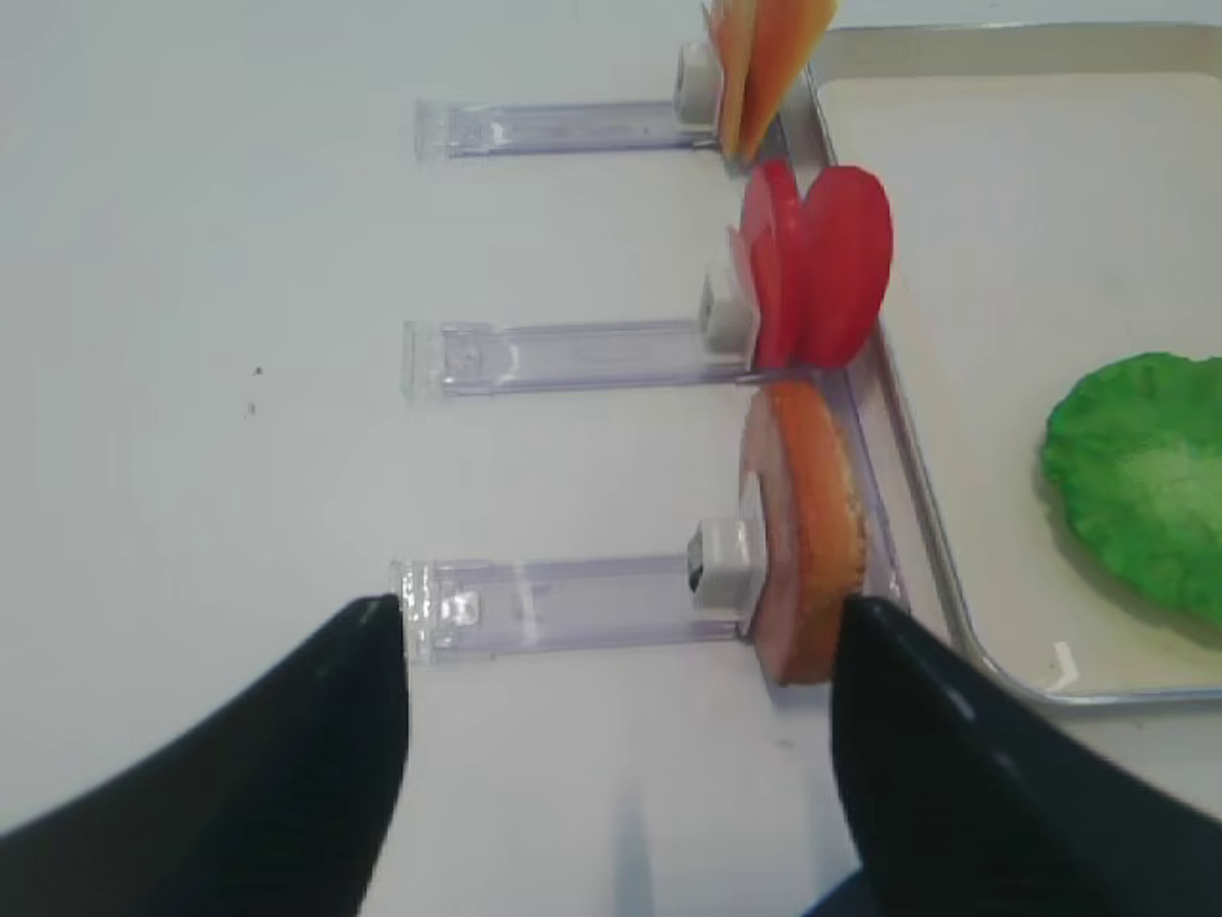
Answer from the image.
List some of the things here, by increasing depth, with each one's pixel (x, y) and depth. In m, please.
- clear plastic rail: [453, 610], 0.337 m
- red toy tomato slice: [772, 230], 0.341 m
- red toy tomato slice: [848, 226], 0.341 m
- green toy lettuce: [1133, 453], 0.357 m
- clear plastic rail: [443, 360], 0.399 m
- white tray: [1054, 191], 0.460 m
- orange toy cheese slice: [726, 140], 0.462 m
- clear plastic rail: [442, 130], 0.483 m

